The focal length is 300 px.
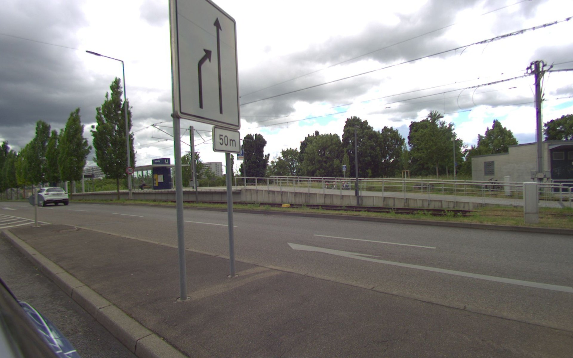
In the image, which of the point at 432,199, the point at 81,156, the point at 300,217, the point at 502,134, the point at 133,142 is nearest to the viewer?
the point at 300,217

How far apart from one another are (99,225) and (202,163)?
142 feet

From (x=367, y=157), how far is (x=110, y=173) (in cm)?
3203

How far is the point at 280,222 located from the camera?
35.6 ft

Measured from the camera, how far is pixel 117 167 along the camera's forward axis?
2530 cm

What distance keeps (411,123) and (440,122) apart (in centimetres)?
1453

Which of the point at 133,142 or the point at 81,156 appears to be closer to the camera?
the point at 133,142

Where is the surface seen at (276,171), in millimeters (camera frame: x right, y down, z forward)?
(-884, -1008, 44656)

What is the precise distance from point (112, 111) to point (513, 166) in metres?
35.2

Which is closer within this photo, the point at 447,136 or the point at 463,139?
the point at 447,136

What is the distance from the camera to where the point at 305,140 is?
5120 centimetres

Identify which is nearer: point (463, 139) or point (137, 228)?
point (137, 228)

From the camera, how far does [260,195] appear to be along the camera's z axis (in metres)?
22.8

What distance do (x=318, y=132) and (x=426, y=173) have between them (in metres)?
19.4

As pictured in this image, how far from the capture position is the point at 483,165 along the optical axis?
29.3 m

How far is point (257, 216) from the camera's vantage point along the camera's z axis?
1296 centimetres

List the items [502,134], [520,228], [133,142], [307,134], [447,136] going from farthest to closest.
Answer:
[307,134] → [502,134] → [447,136] → [133,142] → [520,228]

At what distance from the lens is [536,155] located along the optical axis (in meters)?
23.4

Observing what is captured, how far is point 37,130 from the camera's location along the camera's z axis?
1550 inches

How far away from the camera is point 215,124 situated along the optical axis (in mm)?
3921

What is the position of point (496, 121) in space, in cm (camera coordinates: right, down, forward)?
(2955, -755, 4107)

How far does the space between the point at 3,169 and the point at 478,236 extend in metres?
71.1

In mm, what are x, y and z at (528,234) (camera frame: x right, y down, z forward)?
(6299, 1403, 7604)
